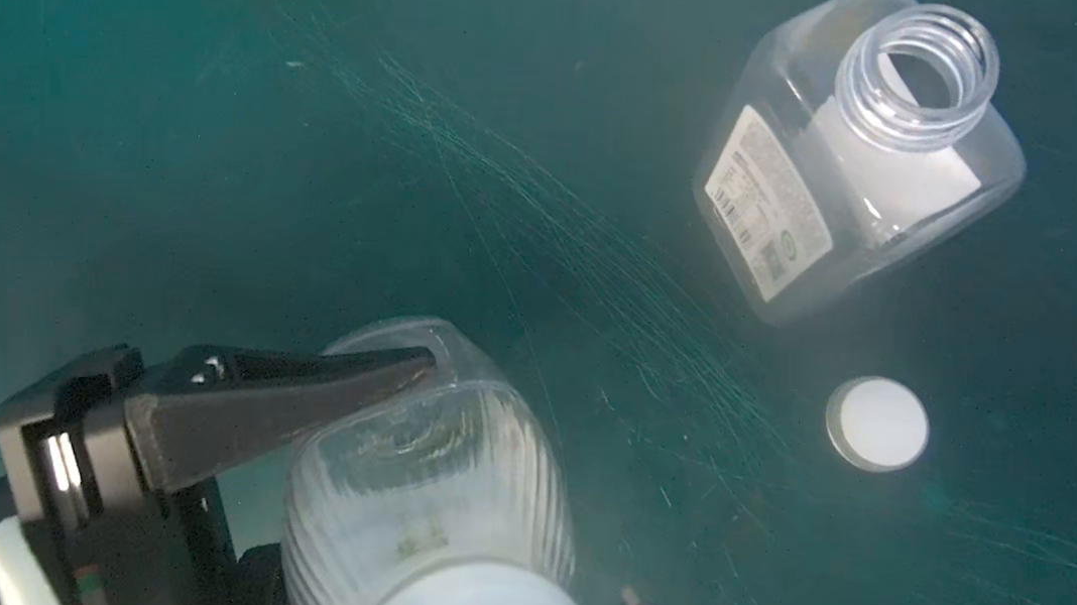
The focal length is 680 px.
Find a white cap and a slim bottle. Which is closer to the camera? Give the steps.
White cap: at (878, 424), depth ≈ 31.3 cm
Slim bottle: at (865, 150), depth ≈ 21.1 cm
Comparison: 21.1 < 31.3
Closer to the camera: slim bottle
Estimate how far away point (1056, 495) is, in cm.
30.5
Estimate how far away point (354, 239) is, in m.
0.383
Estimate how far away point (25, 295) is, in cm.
40.3
